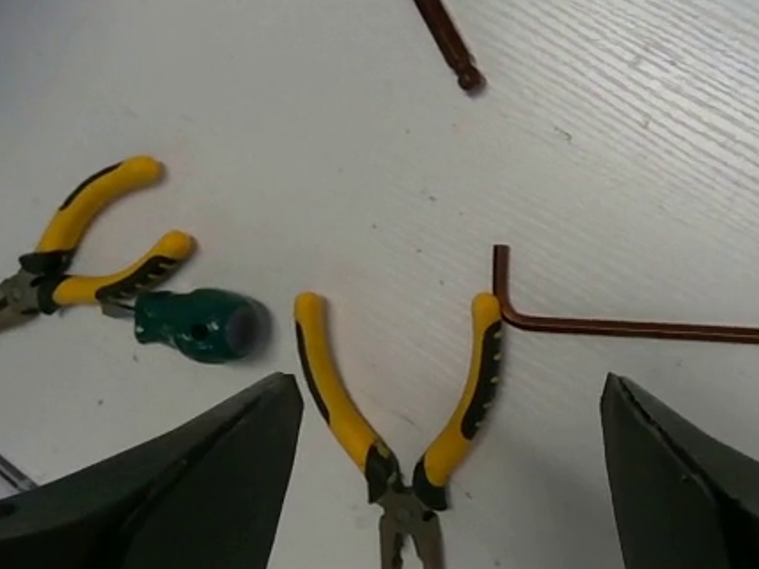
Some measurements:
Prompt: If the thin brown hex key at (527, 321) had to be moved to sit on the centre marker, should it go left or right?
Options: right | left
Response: left

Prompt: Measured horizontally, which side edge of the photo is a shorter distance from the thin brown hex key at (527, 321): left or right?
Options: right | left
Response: right

